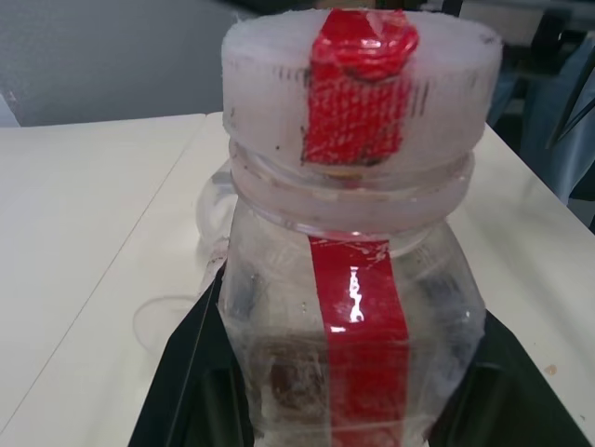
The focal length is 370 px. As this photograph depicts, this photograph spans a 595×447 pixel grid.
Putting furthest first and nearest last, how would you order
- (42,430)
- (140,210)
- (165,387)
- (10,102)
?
(10,102) > (140,210) > (42,430) > (165,387)

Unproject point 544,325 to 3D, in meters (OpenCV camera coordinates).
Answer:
(0.152, 0.063, 0.227)

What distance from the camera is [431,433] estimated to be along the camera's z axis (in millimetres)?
66

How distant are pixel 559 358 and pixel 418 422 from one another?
0.653 ft

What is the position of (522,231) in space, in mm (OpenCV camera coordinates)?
(179, 6, 294)

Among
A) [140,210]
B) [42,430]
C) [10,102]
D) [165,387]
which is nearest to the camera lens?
[165,387]

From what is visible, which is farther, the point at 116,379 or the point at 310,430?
the point at 116,379

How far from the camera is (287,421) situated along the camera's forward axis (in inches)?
2.54

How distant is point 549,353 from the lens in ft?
0.70

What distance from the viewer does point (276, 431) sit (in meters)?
0.07

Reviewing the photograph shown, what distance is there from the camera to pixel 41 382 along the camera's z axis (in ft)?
0.75

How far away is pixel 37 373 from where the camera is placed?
9.22 inches

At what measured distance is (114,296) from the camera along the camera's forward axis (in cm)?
28.2

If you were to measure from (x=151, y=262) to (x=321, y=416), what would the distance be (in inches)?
11.03

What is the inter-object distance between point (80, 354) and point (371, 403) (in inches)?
9.72

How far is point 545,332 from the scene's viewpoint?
22.3 centimetres

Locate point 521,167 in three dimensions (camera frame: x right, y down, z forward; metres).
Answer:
(0.225, -0.057, 0.371)

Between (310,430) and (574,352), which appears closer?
(310,430)

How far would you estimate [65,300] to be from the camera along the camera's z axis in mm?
285

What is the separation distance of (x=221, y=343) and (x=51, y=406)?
22.2 centimetres

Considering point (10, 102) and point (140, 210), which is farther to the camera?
point (10, 102)

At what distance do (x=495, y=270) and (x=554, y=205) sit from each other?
110 mm

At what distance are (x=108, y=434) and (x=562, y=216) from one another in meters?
0.36
